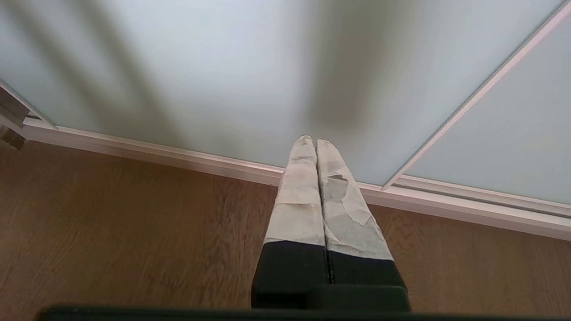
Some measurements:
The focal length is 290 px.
The surface at (254, 230) is farther from the camera than the surface at (265, 129) by 14.4 cm.
Between the surface at (240, 227) and the surface at (403, 135), the one closer to the camera is the surface at (403, 135).
The z-distance from the camera to the surface at (520, 20) is 30.6 cm.
Looking through the camera, the wooden floor @ (111, 223) is about 72.1 cm away.
